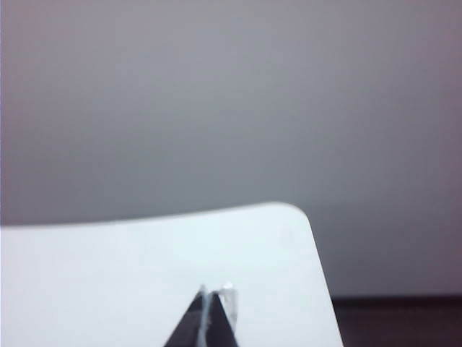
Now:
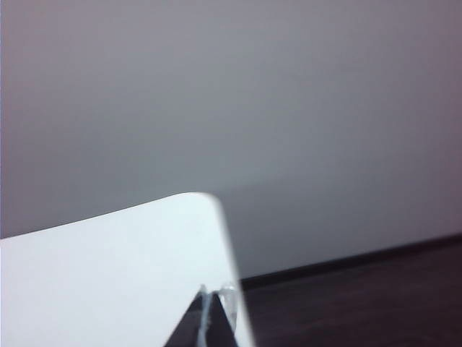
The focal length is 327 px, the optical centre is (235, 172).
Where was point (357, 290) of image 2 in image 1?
[435, 334]
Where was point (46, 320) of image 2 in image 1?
[145, 305]
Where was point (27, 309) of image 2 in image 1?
[129, 292]
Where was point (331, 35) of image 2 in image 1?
[440, 55]
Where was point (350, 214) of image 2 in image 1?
[438, 249]
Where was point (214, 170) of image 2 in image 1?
[294, 183]
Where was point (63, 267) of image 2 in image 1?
[161, 259]
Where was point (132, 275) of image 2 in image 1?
[222, 277]
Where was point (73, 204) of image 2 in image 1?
[161, 200]
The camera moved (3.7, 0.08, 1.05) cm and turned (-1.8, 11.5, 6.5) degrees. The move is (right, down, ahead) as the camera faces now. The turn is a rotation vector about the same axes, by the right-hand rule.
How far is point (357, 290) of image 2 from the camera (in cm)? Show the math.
In image 1: (435, 334)
Lens distortion: small
Without the rotation = (435, 334) rotated by (1.8, -11.5, -6.5) degrees = (366, 289)
Parallax in x = 366 - 357 = 9 px, too small to triangulate
Depth ≈ 113.8 cm
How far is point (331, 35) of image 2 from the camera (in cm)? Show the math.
In image 1: (440, 55)
Lens distortion: small
Without the rotation = (440, 55) rotated by (1.8, -11.5, -6.5) degrees = (346, 37)
Parallax in x = 346 - 331 = 15 px
Pixels from centre = 346 - 235 = 111 px
Depth = (focal length · move right - pixels from centre · move ahead) / parallax = (327 · 3.7 - 111 · 1.05) / 15 = (1209.9 - 116.55) / 15 = 1093.35 / 15 = 72.9 cm
